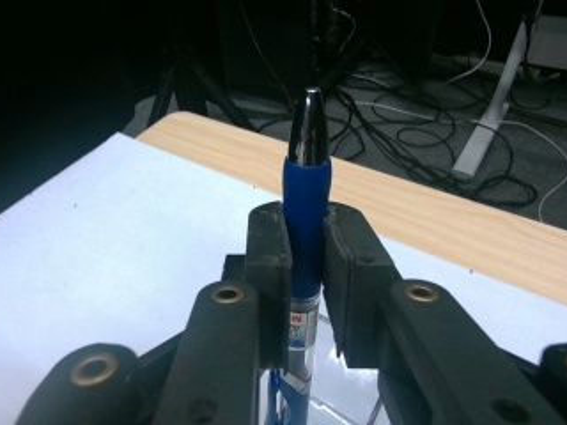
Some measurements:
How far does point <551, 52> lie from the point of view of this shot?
Roughly 1254mm.
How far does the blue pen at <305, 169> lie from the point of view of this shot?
Roughly 91mm.
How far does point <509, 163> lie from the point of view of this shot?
Roughly 1338mm.
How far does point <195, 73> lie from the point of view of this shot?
Roughly 1290mm.
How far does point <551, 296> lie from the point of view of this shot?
Roughly 295mm.
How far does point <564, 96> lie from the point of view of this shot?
Roughly 1601mm.
